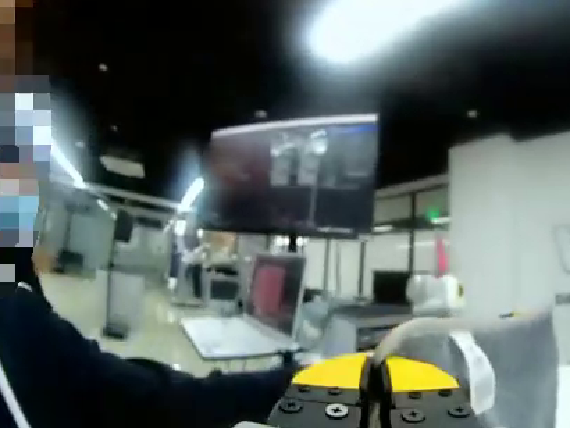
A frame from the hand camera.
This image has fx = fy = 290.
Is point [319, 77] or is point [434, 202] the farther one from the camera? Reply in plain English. Ranking point [319, 77] and point [434, 202] by depth, the farther comes out as point [434, 202].
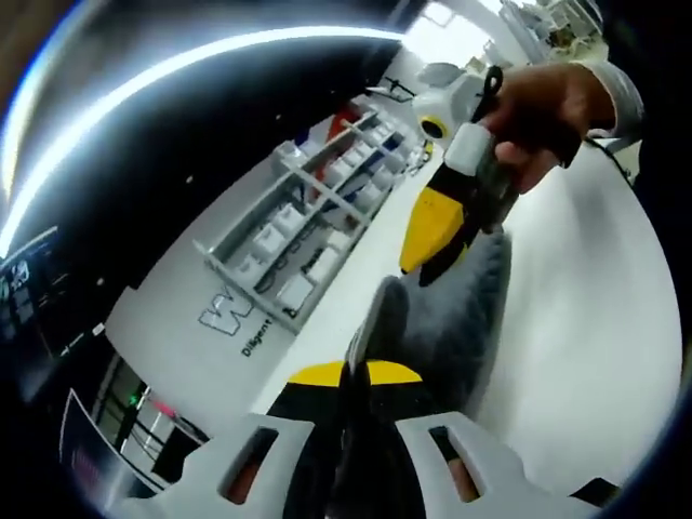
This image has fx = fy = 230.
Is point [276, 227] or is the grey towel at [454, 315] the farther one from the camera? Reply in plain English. Ranking point [276, 227] and the grey towel at [454, 315] by depth, the farther comes out as point [276, 227].
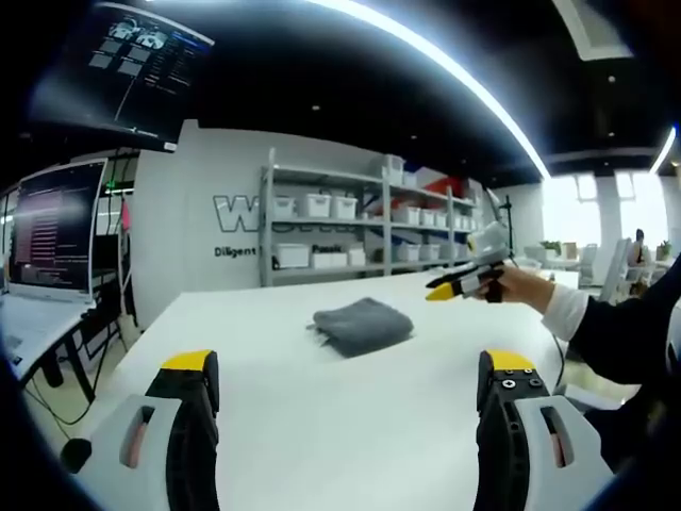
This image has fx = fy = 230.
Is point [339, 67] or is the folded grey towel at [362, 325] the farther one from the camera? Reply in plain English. Ranking point [339, 67] and the folded grey towel at [362, 325] by depth, the farther comes out as point [339, 67].
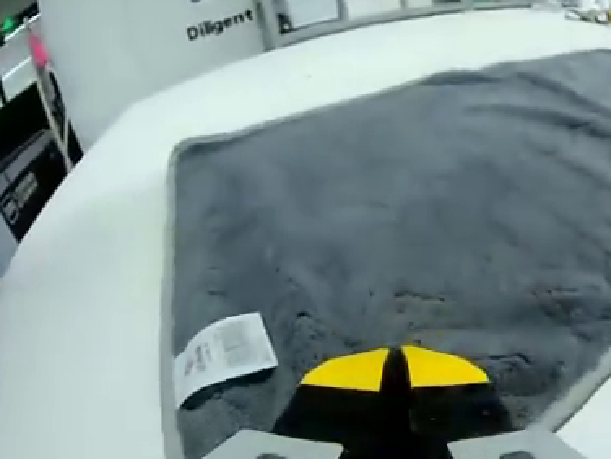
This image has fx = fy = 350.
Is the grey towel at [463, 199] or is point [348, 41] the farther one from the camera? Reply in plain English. Ranking the grey towel at [463, 199] and point [348, 41] by depth, the farther comes out as point [348, 41].
